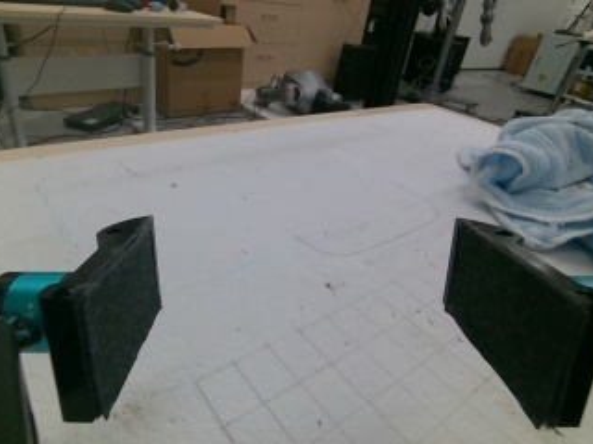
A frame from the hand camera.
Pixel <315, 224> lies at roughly 30.0 cm from the camera.
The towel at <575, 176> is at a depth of 38.0 cm.
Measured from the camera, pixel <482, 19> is 351.5 cm away.
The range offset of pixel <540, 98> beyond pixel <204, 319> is 359.7 cm.
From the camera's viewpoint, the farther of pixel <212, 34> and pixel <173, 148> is pixel <212, 34>.
